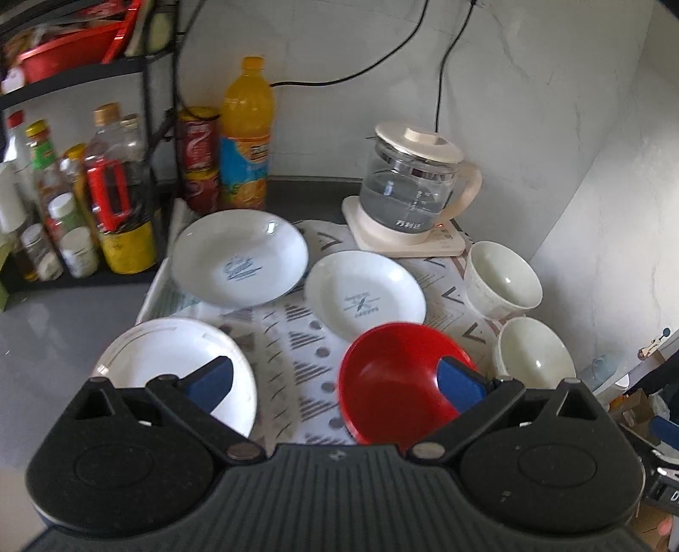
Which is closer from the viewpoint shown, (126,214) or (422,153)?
(126,214)

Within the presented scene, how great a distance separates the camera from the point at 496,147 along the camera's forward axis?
2.036 feet

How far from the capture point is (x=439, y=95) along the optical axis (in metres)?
0.495

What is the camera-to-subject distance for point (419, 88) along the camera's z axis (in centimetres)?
48.5

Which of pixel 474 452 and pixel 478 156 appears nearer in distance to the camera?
pixel 474 452

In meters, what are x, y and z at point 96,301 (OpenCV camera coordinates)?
(-0.352, 0.026, 0.368)

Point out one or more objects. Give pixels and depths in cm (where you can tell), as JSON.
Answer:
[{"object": "patterned cloth", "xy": [297, 340], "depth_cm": 39.5}, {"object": "table", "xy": [64, 323]}, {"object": "blue printed emblem", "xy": [240, 261], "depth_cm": 46.5}, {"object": "black rack", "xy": [77, 77]}, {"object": "blue label", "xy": [235, 164], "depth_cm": 43.7}]

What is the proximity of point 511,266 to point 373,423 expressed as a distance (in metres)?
0.384

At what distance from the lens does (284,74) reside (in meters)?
0.423

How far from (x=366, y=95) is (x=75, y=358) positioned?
2.008ft

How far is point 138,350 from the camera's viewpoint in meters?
0.320

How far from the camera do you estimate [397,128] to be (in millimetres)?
467

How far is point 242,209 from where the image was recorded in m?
0.498

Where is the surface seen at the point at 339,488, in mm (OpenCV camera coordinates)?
(1, 37, 49)

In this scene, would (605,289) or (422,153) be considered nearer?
(422,153)

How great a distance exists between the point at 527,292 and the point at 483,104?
392 millimetres

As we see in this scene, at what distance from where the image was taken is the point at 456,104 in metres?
0.523

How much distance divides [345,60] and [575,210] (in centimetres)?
89.9
